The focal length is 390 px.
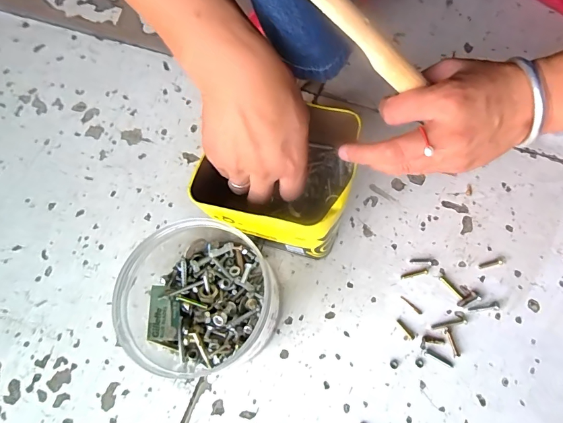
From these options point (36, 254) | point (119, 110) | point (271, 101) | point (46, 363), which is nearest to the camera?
point (271, 101)

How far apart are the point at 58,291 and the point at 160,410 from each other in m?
0.15

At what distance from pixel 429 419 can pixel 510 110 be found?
0.833ft

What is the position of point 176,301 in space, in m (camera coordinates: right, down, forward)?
(-0.089, 0.077, 0.347)

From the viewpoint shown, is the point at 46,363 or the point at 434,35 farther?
the point at 434,35

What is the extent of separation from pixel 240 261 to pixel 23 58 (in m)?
0.38

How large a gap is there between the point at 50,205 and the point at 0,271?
0.08 metres

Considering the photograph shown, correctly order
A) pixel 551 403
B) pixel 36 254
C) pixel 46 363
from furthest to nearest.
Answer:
pixel 36 254 → pixel 46 363 → pixel 551 403

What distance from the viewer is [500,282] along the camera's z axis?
1.113 feet

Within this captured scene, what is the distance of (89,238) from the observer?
16.30 inches

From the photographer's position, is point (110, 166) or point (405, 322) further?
point (110, 166)

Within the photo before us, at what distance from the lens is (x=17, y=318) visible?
0.40m

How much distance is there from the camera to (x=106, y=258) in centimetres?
40.3

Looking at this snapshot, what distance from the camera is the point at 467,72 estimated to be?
261 millimetres

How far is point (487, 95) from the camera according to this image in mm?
248

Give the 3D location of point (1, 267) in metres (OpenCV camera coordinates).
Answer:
(-0.274, 0.055, 0.416)

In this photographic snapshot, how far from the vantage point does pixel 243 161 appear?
0.28 metres

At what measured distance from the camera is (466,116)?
248mm

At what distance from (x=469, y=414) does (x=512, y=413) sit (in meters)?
0.04

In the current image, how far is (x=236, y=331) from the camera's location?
33.7 centimetres

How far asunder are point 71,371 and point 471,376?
0.35 metres

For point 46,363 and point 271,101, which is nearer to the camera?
point 271,101

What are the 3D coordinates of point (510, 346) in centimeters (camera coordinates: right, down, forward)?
(20.1, 11.8, 32.1)
